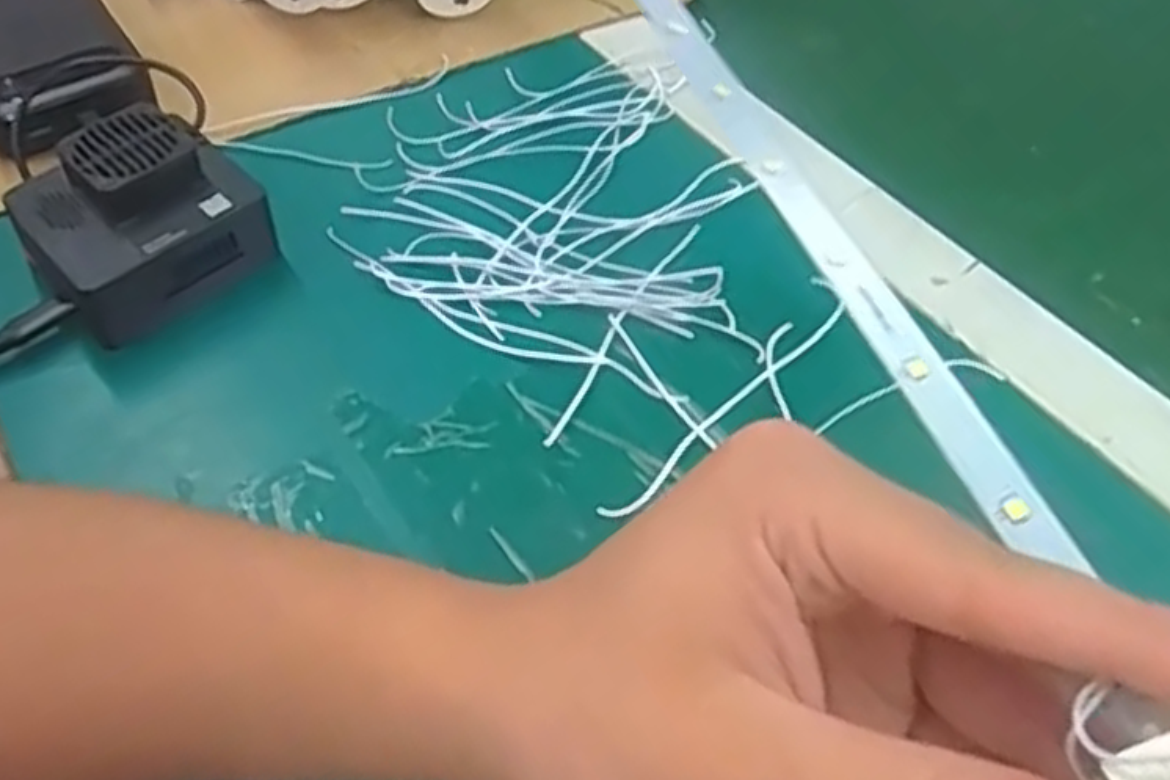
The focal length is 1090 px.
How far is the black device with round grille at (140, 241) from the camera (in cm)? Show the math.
Endpoints: (43, 289), (243, 169)
Actual size ≈ 8.7 cm
Apparent size = √((243 − 43)² + (289 − 169)²) = 233 px
Distance = focal length × actual size / apparent size = 1090 × 8.7 / 233 = 40.7 cm
